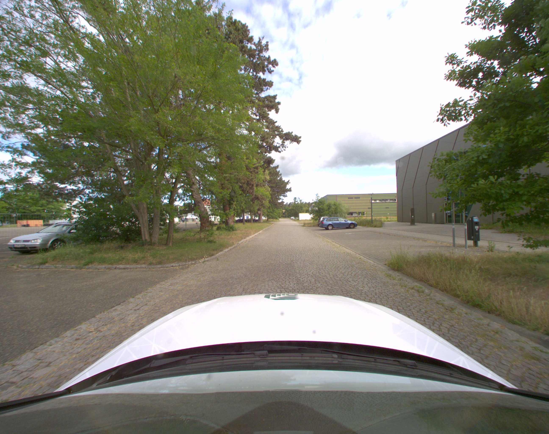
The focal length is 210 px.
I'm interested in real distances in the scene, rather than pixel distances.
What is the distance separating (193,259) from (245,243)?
5842mm

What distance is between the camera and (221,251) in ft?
31.8

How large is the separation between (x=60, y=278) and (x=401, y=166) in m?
37.5

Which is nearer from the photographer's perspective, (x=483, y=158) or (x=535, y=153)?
(x=483, y=158)

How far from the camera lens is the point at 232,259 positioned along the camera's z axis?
7.97 m

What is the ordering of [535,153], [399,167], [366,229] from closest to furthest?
[535,153] < [366,229] < [399,167]

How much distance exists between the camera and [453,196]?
5.48m

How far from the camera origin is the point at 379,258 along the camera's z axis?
7.84 m

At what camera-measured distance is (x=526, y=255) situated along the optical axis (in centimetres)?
608

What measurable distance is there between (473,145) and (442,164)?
694mm

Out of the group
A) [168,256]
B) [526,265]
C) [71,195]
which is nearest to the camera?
[526,265]

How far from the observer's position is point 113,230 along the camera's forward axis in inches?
431

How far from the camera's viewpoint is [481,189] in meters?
4.28

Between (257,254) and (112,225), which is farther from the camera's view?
(112,225)

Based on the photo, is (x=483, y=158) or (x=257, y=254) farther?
(x=257, y=254)

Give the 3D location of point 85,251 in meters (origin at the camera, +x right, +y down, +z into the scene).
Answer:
(-7.32, 1.34, 7.80)

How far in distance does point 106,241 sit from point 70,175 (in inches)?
124

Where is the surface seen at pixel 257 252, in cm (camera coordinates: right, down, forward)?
(-93, 164, 941)

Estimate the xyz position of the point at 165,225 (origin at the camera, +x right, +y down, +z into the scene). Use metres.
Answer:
(-6.10, 0.54, 11.15)

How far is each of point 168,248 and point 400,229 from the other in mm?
19190

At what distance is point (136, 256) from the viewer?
25.3 feet

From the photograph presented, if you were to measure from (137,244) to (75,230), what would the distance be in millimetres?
3631

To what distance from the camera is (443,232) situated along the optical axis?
1502cm
